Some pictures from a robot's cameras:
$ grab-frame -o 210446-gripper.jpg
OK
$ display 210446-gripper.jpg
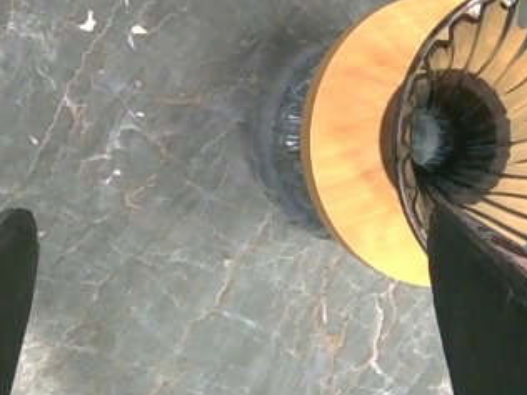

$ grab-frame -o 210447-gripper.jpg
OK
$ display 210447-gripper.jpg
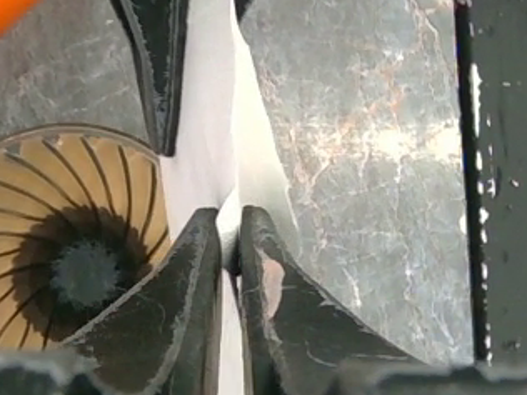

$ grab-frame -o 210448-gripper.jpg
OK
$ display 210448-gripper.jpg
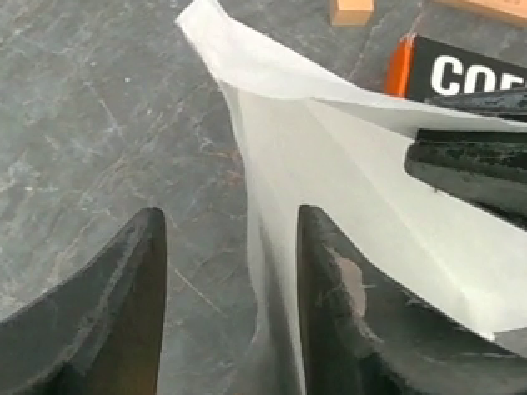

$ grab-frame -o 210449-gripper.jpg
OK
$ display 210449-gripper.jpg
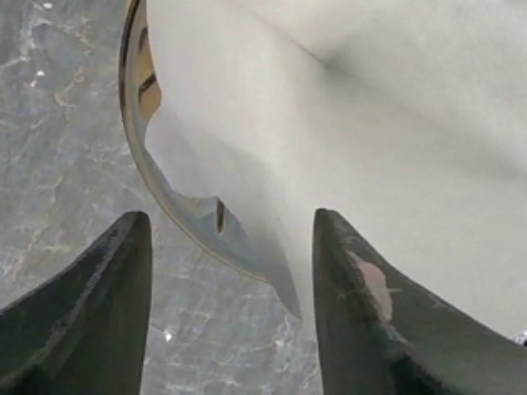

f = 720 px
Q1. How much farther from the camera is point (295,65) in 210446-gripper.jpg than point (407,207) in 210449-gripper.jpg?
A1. 19.0 cm

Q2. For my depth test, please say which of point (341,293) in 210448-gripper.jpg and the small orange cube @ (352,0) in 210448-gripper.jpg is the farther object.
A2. the small orange cube @ (352,0) in 210448-gripper.jpg

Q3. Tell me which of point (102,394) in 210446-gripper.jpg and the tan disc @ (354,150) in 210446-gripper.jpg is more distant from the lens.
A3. point (102,394) in 210446-gripper.jpg

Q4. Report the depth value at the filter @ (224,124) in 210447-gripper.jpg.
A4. 15.0 cm

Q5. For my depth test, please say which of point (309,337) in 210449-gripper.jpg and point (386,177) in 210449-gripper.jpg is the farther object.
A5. point (309,337) in 210449-gripper.jpg

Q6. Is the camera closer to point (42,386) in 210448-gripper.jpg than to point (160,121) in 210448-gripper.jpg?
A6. yes

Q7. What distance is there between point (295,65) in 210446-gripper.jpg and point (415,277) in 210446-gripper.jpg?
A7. 12.5 cm

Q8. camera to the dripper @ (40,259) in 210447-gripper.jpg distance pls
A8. 30.9 cm

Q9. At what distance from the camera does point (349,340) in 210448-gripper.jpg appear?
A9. 8.4 cm

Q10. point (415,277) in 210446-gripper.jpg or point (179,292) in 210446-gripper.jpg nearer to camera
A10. point (415,277) in 210446-gripper.jpg

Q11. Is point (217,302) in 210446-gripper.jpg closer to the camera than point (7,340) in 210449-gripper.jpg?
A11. no

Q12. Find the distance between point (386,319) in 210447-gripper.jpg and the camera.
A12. 43.2 cm

